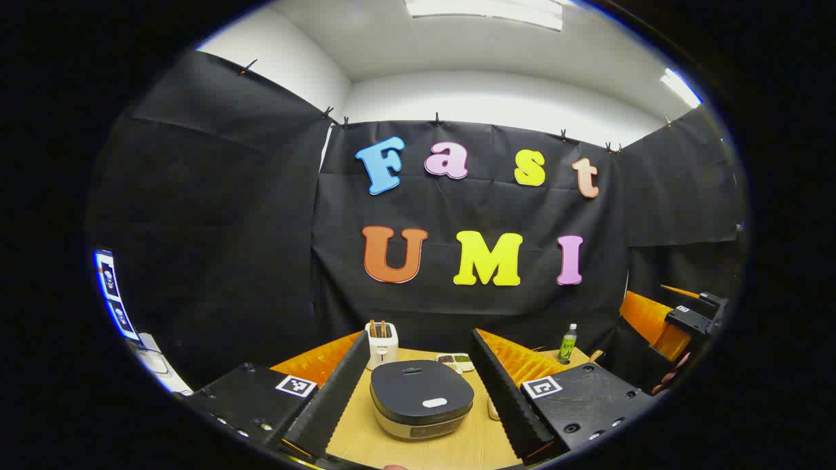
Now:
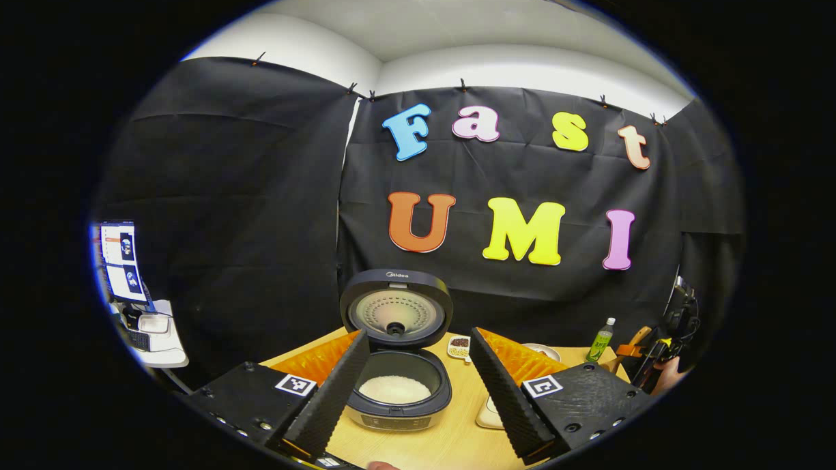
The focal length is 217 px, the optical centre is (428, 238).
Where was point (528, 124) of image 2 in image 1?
[493, 161]
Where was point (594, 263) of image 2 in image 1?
[550, 281]
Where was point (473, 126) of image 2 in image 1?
[444, 163]
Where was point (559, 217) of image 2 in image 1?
[517, 245]
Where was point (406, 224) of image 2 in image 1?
[381, 257]
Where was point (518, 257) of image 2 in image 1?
[484, 281]
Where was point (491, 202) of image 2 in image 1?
[459, 235]
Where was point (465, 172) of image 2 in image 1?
[435, 206]
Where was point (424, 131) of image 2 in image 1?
[397, 166]
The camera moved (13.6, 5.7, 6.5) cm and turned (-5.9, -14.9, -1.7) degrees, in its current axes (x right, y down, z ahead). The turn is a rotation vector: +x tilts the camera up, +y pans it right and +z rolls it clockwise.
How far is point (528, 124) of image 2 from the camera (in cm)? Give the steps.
In image 1: (493, 161)
Lens distortion: too large to triangulate
Estimated depth ≈ 76.2 cm
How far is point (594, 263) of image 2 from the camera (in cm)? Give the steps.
In image 1: (550, 281)
Lens distortion: too large to triangulate
Estimated depth ≈ 70.9 cm
